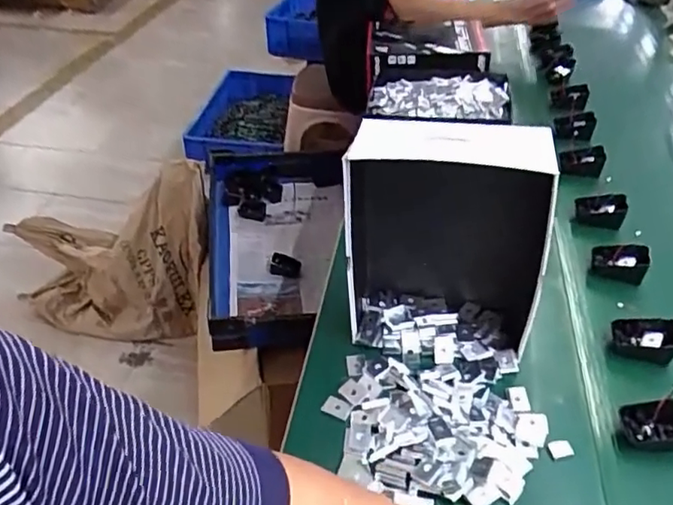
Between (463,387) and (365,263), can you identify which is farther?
(365,263)

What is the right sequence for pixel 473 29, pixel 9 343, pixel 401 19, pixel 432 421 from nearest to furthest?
1. pixel 9 343
2. pixel 432 421
3. pixel 473 29
4. pixel 401 19

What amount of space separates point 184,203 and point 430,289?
40.69 inches

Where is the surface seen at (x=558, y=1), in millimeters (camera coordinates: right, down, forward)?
(441, -499, 1176)

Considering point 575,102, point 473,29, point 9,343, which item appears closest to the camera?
point 9,343

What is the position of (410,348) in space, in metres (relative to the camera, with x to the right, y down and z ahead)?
(0.083, 0.108, 0.665)

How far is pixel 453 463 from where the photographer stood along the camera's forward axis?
54.5 centimetres

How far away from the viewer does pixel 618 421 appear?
1.981 ft

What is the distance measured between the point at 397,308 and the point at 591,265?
0.899 feet

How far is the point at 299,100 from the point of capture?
174.8 centimetres

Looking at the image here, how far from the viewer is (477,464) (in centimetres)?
54.4

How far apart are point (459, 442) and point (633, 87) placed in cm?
109.8

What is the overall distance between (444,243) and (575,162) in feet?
1.326

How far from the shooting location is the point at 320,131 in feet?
6.046

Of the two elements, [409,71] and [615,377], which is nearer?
[615,377]

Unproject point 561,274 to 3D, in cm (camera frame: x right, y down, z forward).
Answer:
(29.0, 2.8, 76.2)

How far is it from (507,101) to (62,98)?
6.680 ft

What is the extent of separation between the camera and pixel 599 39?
1.190m

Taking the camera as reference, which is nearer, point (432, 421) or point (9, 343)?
point (9, 343)

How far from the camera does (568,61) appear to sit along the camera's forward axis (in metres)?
1.242

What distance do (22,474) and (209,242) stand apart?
1.237m

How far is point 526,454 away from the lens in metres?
0.556

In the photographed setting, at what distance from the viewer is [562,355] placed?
2.138 ft
